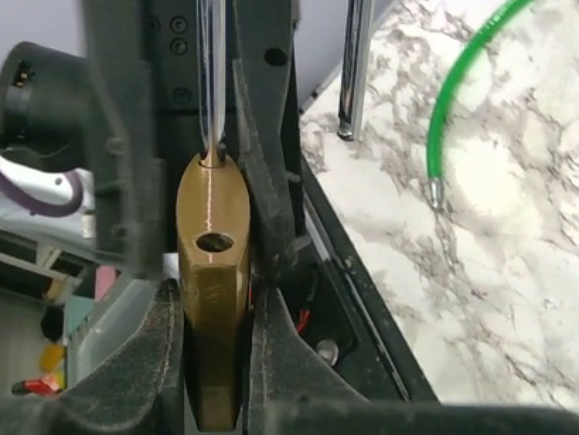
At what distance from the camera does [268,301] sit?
126 millimetres

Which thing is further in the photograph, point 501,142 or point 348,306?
point 348,306

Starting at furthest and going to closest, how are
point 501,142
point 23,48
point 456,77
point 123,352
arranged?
point 456,77
point 501,142
point 23,48
point 123,352

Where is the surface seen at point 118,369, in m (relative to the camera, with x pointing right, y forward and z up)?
(-0.028, 0.087, -0.024)

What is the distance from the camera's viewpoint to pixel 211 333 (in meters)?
0.111

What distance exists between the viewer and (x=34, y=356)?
268.4 centimetres

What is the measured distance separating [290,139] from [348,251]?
39.6 centimetres

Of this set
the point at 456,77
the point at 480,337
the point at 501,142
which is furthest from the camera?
the point at 456,77

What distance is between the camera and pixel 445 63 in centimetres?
58.4

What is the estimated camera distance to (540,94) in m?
0.487

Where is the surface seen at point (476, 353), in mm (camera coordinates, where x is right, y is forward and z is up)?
(146, 443, -107)

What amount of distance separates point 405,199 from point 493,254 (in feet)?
0.382

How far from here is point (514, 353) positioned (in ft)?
1.381

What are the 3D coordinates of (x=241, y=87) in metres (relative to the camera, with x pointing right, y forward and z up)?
(-0.014, 0.163, 0.038)

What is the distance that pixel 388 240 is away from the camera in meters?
0.552

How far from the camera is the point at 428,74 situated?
1.958ft

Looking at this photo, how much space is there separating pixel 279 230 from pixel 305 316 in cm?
46.8

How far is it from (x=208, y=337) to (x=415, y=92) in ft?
1.752

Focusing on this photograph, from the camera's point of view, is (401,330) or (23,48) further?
(401,330)

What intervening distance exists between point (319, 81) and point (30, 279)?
2.532 m

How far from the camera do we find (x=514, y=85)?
51.0 centimetres

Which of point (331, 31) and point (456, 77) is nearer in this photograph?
point (456, 77)

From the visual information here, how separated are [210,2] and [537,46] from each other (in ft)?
1.516
